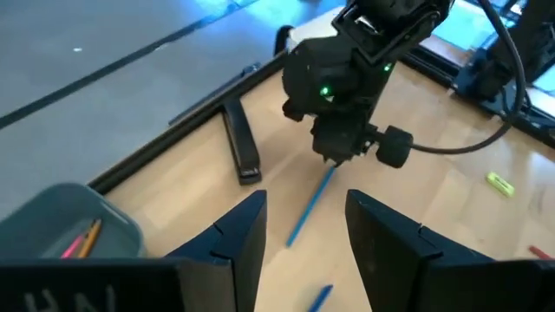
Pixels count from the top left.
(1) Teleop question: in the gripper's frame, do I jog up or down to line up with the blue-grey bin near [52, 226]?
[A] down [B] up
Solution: A
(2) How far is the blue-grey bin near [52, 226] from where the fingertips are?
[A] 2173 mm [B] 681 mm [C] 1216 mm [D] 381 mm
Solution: D
